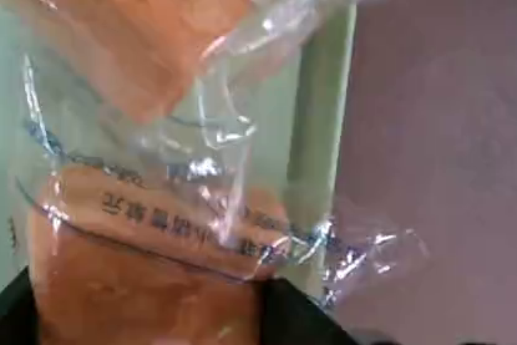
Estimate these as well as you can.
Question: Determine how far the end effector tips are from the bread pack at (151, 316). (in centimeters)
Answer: 3.9

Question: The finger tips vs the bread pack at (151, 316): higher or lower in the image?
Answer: higher

